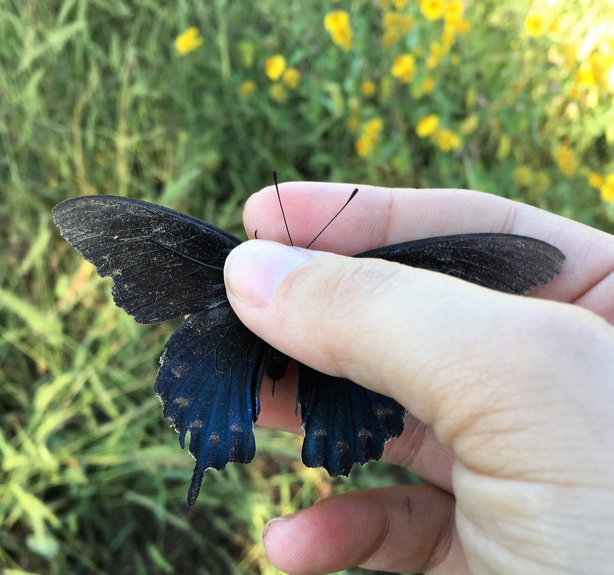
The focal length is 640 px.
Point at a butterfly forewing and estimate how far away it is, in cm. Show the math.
Location: (481, 259)
Endpoints: (358, 253), (562, 265)
Size in the image = √((562 - 358)² + (265 - 253)²) = 204 px
Actual size ≈ 3.6 cm
Distance from the camera = focal length · actual size / size in the image = 640 · 3.6 / 204 = 11.3 cm
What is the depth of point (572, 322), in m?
0.095
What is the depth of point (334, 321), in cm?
10.4
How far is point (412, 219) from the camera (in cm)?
15.3
